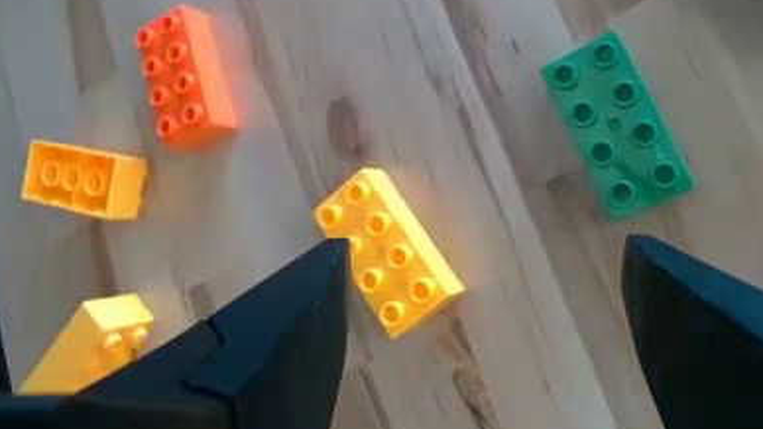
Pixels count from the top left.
Question: If a tool sweeps the yellow block near <95, 347> leftward in the camera image, does the yellow block near <95, 347> get closer to the yellow-orange block near <410, 286>?
Answer: no

Question: Measured horizontally, which is nearer the left border of the photo: the yellow block near <95, 347> or the yellow-orange block near <410, 286>?
Answer: the yellow block

Question: Which half of the photo should I crop off to remove the orange block near <181, 65>, left or right?
Answer: left

